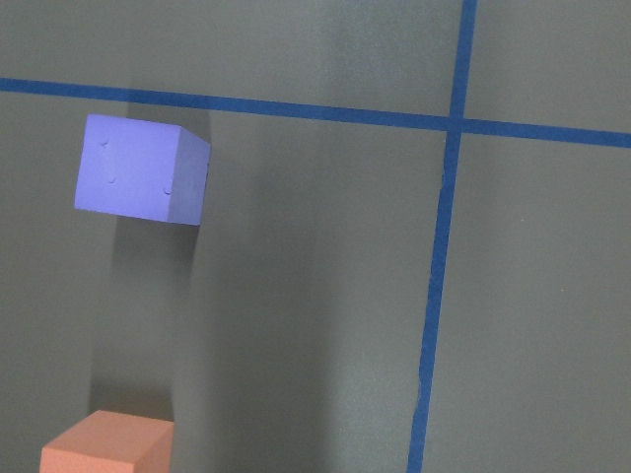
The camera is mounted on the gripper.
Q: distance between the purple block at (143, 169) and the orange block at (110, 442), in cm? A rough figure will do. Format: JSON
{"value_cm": 18}

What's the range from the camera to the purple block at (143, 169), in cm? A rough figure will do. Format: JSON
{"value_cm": 28}

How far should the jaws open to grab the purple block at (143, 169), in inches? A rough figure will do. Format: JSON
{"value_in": 3}

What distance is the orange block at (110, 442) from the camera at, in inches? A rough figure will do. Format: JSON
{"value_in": 11}

